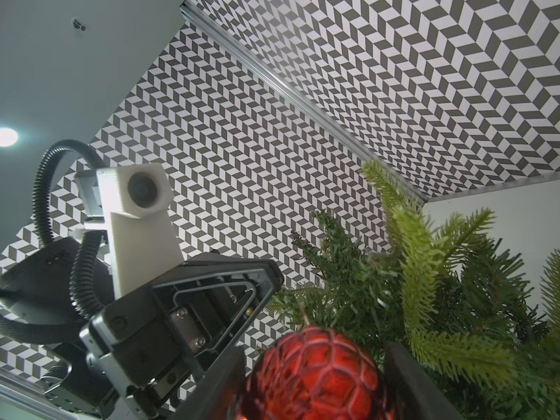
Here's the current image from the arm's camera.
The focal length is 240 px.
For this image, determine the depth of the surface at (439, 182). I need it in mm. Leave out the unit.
673
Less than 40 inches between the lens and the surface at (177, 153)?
Yep.
